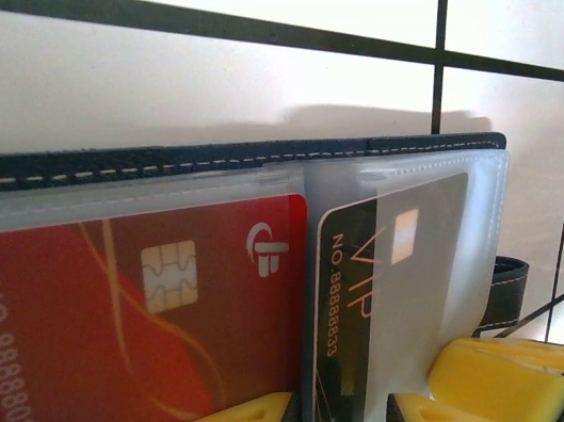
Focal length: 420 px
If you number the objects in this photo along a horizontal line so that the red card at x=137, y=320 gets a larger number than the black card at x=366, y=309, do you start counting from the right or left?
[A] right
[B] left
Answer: A
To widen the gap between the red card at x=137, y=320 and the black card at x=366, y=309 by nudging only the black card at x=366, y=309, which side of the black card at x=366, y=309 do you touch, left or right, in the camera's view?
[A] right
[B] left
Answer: B
